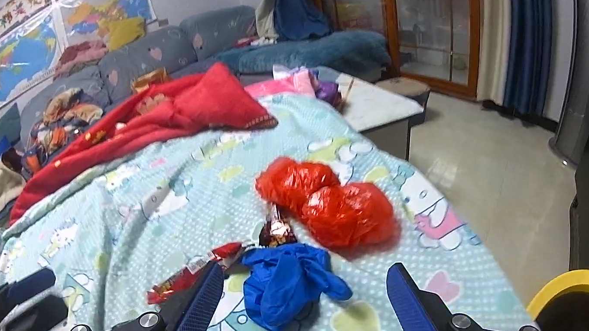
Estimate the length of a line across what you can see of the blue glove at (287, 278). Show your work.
Physical span ≈ 7.1 cm
Edges: (244, 301), (330, 256)
Span in pixels = √((330 - 244)² + (301 - 256)²) = 97 px
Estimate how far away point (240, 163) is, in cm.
35.1
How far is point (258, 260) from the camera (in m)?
0.18
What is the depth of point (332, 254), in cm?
20.7
